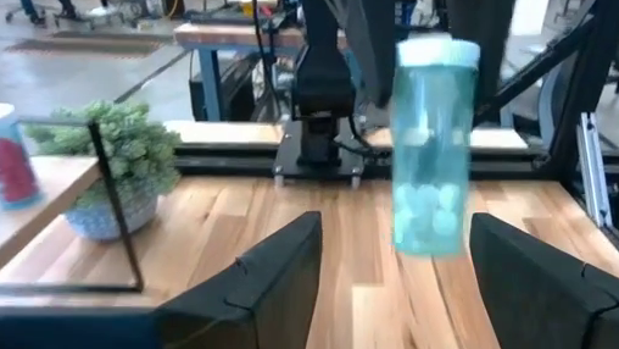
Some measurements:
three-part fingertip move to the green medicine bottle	Right: 1.0 centimetres, then up: 3.7 centimetres, then forward: 2.4 centimetres.
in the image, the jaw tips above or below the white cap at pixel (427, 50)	Below.
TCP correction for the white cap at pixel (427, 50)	Right: 0.7 centimetres, then up: 4.7 centimetres.
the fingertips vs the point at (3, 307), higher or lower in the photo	Higher.
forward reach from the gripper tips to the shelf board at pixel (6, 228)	11.0 centimetres.
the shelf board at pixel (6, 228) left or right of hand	Left.
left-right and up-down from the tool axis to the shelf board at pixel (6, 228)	Left: 22.8 centimetres, then down: 6.2 centimetres.
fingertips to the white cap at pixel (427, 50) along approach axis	2.7 centimetres.
